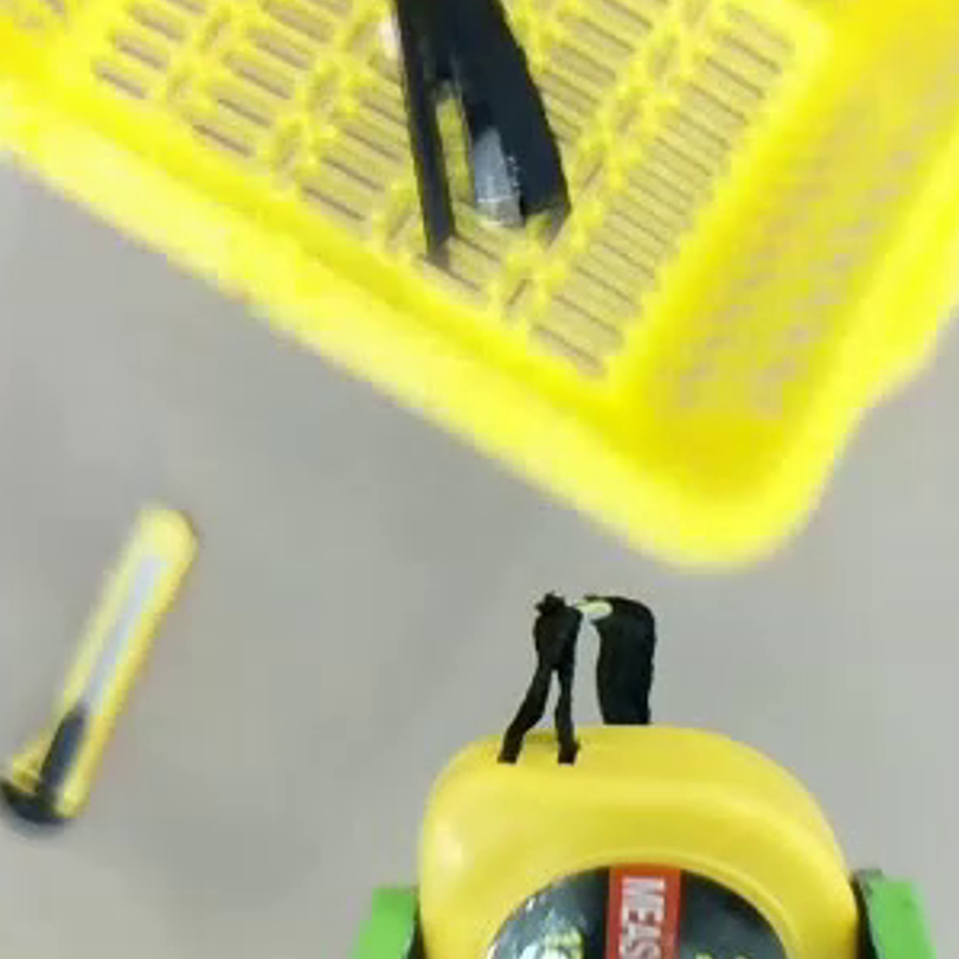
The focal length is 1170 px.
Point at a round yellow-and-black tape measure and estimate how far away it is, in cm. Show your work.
Pixel: (630, 954)
Endpoints: (424, 936), (854, 936)
Apparent size = 854 - 424 = 430 px
Real size ≈ 4.9 cm
Depth = focal length * real size / apparent size = 1170 * 4.9 / 430 = 13.3 cm
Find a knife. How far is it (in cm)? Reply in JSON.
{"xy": [94, 671], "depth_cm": 43.1}
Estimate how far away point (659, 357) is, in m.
0.44
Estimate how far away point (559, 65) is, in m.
0.43
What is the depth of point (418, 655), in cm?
45.4
